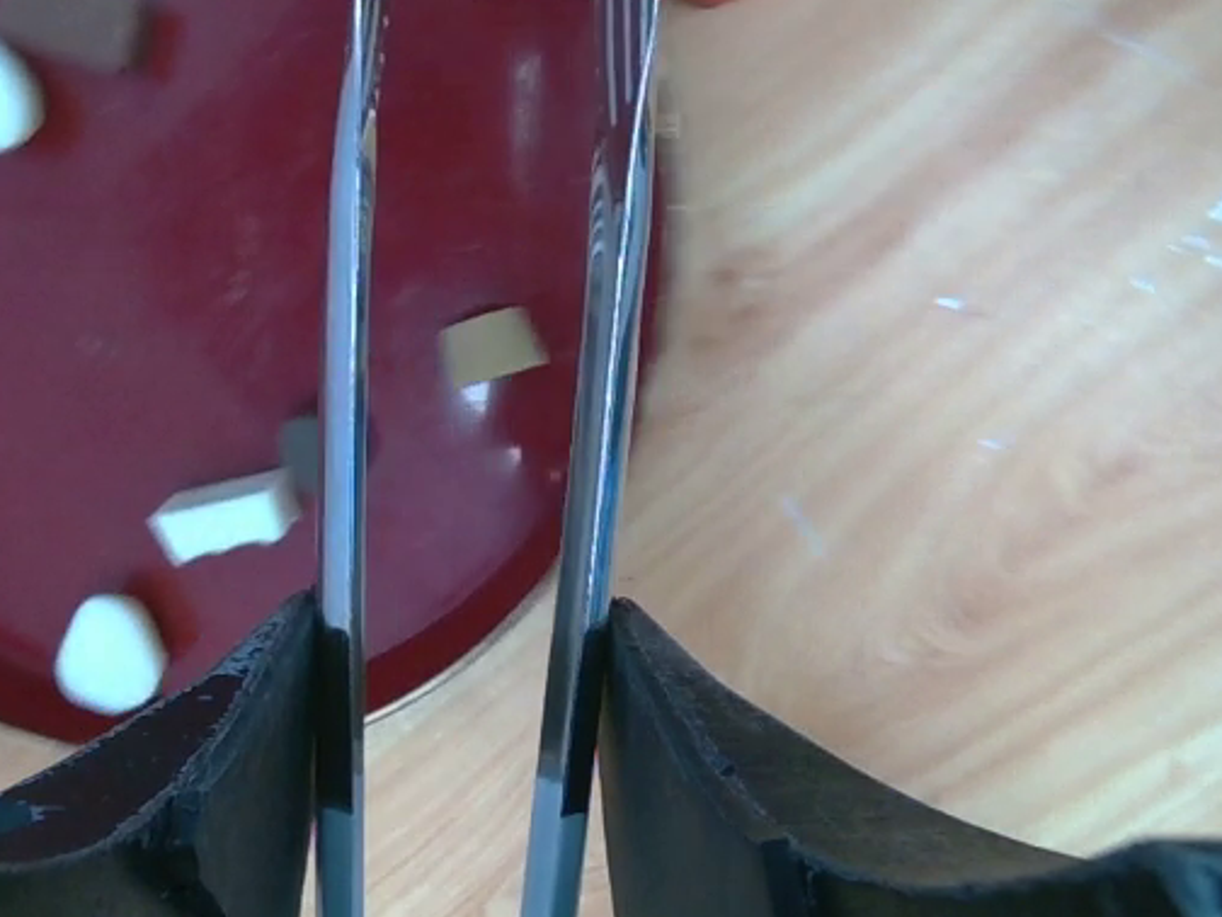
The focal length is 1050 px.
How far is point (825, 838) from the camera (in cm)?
7.0
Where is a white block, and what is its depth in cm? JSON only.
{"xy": [229, 515], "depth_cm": 29.2}
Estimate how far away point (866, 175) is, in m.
0.272
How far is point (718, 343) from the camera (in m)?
0.287
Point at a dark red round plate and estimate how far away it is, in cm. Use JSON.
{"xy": [71, 282], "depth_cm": 30.3}
